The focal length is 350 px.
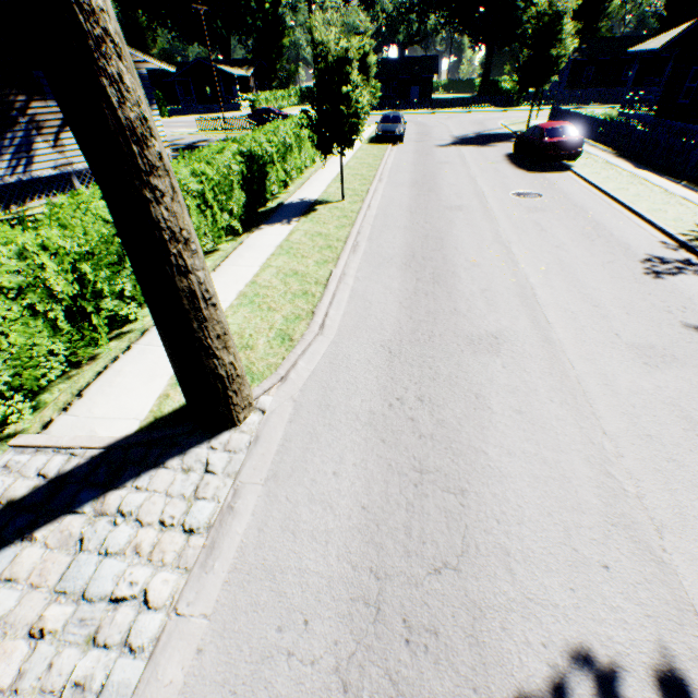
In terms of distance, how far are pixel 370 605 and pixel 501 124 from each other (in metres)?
37.0

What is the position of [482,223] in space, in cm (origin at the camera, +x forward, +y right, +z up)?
(1119, 428, 404)

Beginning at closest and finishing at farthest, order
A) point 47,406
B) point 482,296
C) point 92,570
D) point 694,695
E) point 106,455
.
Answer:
point 694,695 → point 92,570 → point 106,455 → point 47,406 → point 482,296

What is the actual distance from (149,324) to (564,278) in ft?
29.9

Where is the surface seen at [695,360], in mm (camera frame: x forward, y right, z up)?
(5719, 5674, -188)

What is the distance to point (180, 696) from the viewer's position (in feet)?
9.16

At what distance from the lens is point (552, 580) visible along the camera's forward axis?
3338mm

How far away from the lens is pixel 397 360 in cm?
598

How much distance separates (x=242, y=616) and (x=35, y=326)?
4982 millimetres

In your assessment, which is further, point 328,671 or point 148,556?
point 148,556

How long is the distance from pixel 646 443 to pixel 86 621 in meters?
6.49

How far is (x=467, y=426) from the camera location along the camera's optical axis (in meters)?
4.81

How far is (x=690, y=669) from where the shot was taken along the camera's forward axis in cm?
282

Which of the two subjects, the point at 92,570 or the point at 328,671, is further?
the point at 92,570

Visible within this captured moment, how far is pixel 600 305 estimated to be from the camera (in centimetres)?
711

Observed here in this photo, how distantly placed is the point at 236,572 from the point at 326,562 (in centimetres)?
90

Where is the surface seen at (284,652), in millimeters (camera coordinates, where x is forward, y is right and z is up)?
(2979, -554, -2592)

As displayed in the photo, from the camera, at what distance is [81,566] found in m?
3.56

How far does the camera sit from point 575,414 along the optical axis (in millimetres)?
4910

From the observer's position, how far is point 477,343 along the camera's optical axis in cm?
630

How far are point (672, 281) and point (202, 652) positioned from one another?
34.7ft

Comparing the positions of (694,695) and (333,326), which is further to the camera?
(333,326)

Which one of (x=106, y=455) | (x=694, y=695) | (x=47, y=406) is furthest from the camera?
(x=47, y=406)
